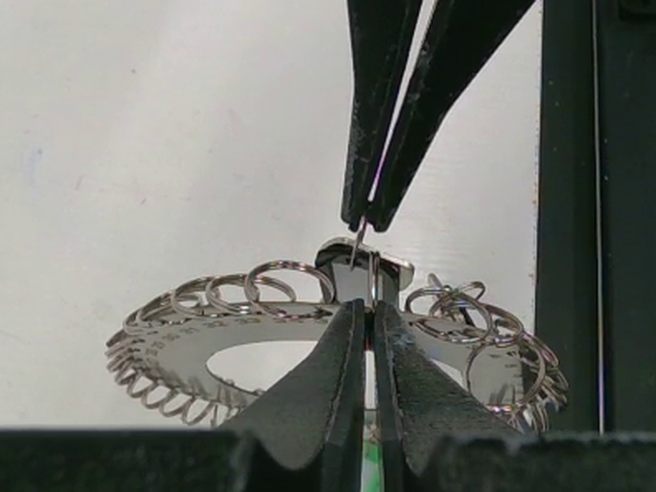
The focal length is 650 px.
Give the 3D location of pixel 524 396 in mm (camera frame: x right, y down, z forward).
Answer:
(64, 49, 206)

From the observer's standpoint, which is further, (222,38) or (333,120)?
(222,38)

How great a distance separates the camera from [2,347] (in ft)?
1.165

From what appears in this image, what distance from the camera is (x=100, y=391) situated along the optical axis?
1.113 ft

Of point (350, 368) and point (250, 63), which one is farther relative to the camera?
point (250, 63)

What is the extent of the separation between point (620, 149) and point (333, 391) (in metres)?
0.331

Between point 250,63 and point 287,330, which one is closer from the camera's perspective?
point 287,330

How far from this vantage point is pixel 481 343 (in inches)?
7.04

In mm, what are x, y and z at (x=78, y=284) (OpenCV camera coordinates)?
(-136, 21, 367)

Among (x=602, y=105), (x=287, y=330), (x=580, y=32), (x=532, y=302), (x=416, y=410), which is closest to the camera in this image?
(x=416, y=410)

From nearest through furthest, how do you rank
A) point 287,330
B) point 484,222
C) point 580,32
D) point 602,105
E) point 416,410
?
point 416,410
point 287,330
point 484,222
point 602,105
point 580,32

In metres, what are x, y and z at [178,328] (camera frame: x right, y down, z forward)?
(-0.042, 0.023, 0.187)

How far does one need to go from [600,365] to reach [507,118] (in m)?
0.155

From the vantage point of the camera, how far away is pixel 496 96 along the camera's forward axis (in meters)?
0.393

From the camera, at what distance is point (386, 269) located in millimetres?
170

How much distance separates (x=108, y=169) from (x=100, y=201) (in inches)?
0.84

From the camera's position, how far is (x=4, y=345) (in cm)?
35.6

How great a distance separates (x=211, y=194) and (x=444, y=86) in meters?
0.271

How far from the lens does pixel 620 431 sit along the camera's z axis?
301mm

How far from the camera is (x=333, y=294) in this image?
0.171m

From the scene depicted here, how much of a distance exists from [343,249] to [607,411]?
0.207 meters

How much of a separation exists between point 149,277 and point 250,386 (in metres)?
0.085

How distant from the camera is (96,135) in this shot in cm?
40.9
